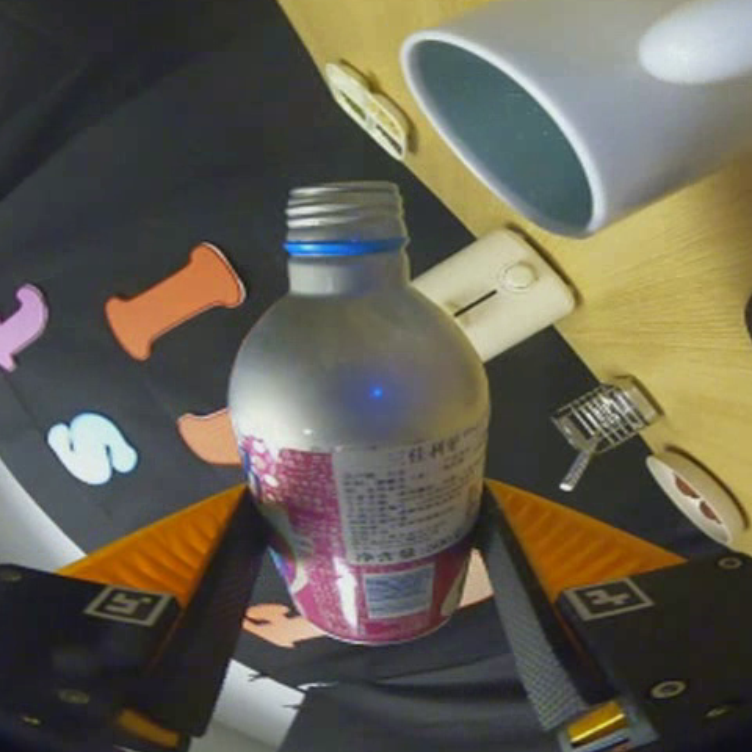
Listing the bottle at pixel [356, 381] and the white cup by position from left to right, someone accidentally reversed the order. Which ended up last, the bottle at pixel [356, 381] or the white cup?
the bottle
If the white cup were pushed sideways until it fit snugly against the bottle at pixel [356, 381], which way would it travel in the photo, right or left?
left
Suppose the wrist-camera picture is spun 180 degrees. Of the white cup or the bottle at pixel [356, 381], which ends up closer to the image's top?
the bottle
